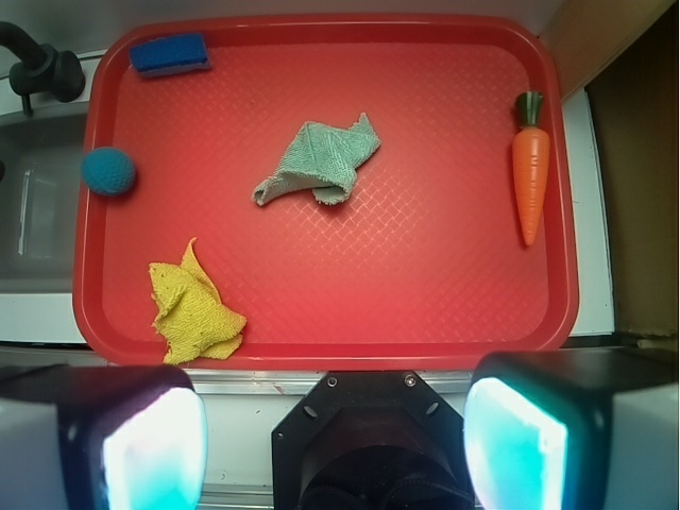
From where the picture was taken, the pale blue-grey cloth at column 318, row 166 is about 276 millimetres away.
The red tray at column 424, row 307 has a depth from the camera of 289 millimetres.
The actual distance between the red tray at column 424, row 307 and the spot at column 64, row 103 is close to 392 millimetres.
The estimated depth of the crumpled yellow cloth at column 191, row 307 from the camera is 245 millimetres.
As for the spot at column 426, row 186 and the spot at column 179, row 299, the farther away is the spot at column 426, row 186.
